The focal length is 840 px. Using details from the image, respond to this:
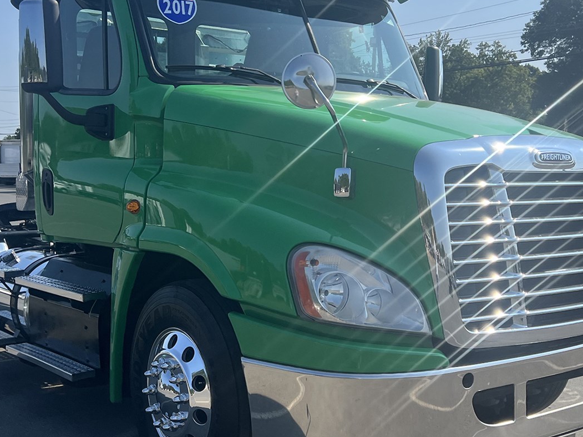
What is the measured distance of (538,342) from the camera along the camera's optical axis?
3.56 metres

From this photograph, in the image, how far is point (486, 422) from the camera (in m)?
3.39

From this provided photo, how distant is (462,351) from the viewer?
3.32 meters

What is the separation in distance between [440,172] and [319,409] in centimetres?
105

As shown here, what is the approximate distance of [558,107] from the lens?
67801mm

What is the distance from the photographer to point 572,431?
3.69m

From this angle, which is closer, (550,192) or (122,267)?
(550,192)

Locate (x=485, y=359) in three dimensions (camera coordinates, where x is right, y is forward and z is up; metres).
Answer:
(0.76, 3.37, -0.55)

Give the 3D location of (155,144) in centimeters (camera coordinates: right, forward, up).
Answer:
(-71, 439, 39)

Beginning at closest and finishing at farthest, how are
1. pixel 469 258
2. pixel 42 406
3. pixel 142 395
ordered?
1. pixel 469 258
2. pixel 142 395
3. pixel 42 406

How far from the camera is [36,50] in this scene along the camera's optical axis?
4677 mm

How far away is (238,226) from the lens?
364 cm

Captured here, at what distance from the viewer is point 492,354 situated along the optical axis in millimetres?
3405

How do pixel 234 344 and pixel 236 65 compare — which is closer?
pixel 234 344

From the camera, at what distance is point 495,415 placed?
11.2 feet

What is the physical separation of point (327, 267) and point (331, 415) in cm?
58

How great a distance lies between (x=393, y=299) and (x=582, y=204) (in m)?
1.07

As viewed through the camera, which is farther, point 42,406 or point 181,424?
point 42,406

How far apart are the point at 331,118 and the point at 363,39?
1.56 metres

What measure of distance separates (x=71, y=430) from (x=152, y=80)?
2.21m

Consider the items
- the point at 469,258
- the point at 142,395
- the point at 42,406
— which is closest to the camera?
the point at 469,258

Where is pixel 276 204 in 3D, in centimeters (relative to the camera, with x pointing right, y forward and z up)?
(-7, 366, 6)

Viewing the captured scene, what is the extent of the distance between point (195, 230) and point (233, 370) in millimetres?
659
